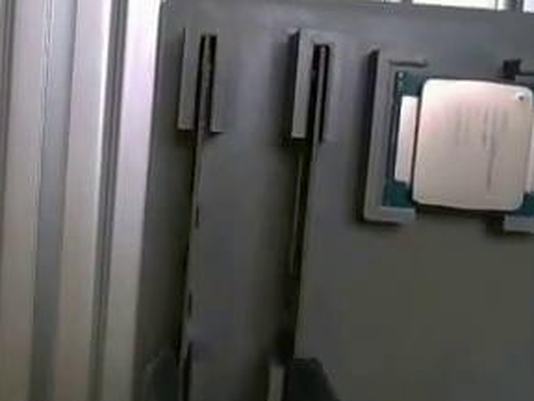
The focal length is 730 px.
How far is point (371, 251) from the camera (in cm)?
25.6
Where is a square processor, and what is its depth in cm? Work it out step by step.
Pixel: (477, 132)
Opposite edges: (464, 209), (476, 80)
Span in pixels = √((476 − 464)² + (209 − 80)²) = 130 px
Actual span ≈ 4.3 cm
Depth = focal length × actual span ÷ span in pixels = 730 × 4.3 ÷ 130 = 24.1 cm
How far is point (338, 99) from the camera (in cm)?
25.3
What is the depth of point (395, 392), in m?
0.26
